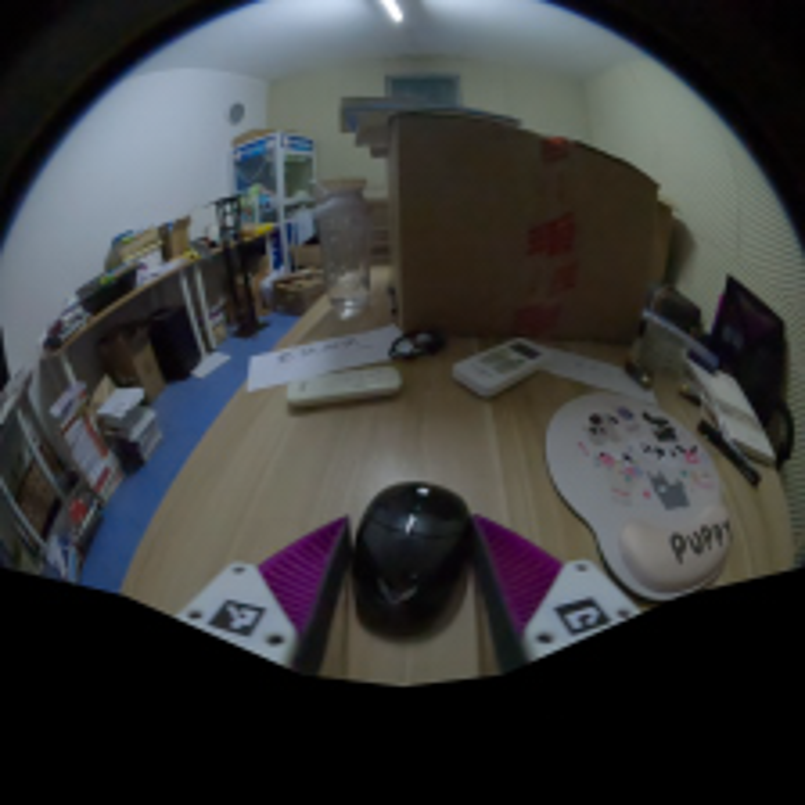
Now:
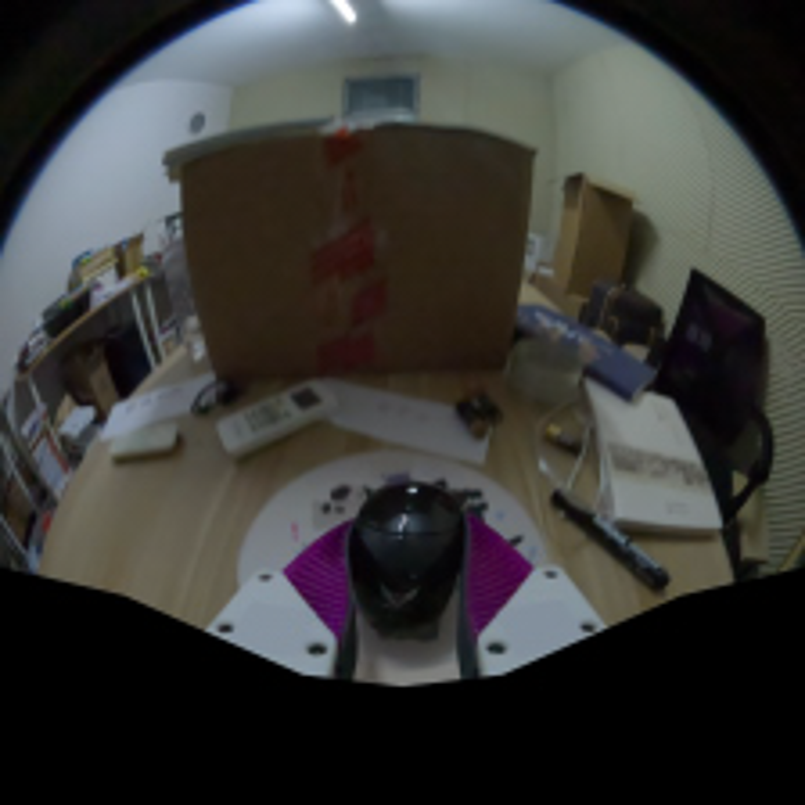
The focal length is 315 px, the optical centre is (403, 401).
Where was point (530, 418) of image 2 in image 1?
[665, 379]
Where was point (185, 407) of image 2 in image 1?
[380, 356]
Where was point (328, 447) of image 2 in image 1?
[560, 389]
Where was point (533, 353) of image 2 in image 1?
[659, 333]
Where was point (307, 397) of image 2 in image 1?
[524, 349]
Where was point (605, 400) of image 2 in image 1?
[701, 373]
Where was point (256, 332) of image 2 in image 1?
[465, 289]
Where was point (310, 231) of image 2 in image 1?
[531, 211]
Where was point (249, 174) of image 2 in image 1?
[480, 146]
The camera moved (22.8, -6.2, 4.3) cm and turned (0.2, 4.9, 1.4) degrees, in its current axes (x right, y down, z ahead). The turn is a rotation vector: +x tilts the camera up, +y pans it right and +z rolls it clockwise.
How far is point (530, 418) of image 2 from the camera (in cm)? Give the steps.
Match in image 1: (665, 379)
Lens distortion: too large to triangulate
Estimated depth ≈ 35.0 cm
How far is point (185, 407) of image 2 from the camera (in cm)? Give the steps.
Match in image 1: (380, 356)
Lens distortion: too large to triangulate
Estimated depth ≈ 35.0 cm
